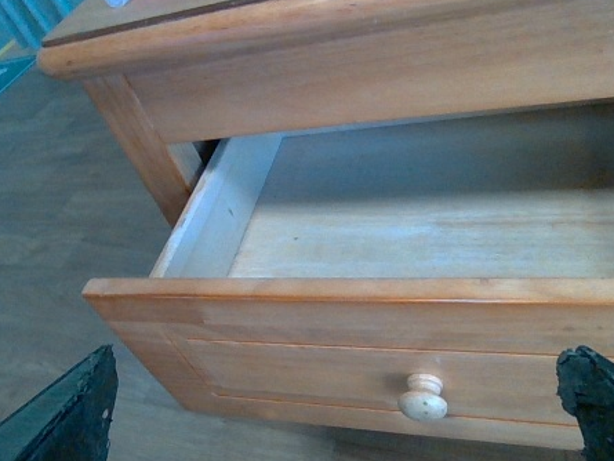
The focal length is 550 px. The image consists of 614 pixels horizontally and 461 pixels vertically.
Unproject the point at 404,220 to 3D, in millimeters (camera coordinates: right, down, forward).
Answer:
(74, -8, 420)

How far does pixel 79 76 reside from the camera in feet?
1.134

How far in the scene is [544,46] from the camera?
279mm

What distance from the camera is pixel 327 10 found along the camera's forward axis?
0.276 m

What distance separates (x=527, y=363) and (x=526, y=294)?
0.156 feet

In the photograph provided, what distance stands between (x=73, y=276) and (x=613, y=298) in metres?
0.936

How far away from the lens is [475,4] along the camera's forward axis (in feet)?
0.859

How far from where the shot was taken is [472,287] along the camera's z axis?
0.779ft

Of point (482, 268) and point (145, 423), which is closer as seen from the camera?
point (482, 268)

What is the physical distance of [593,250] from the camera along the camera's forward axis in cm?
35.8

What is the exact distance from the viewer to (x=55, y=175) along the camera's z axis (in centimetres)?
126.5

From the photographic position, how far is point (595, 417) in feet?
0.304

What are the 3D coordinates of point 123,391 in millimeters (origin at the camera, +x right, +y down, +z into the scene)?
(-259, 227, 761)

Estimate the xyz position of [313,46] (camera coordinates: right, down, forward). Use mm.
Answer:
(4, -101, 304)

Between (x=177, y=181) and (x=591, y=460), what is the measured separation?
1.180ft

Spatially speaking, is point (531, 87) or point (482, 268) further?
point (482, 268)

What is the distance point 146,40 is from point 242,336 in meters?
0.177

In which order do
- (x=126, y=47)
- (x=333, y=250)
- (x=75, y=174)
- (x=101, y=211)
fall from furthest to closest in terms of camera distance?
(x=75, y=174) > (x=101, y=211) > (x=333, y=250) > (x=126, y=47)

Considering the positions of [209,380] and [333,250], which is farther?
[333,250]

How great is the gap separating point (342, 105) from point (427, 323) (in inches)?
5.72

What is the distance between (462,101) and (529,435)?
0.624 ft

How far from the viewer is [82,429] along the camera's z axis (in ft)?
0.272

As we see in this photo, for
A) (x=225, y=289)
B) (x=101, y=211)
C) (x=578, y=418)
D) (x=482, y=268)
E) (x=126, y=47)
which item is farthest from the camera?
(x=101, y=211)
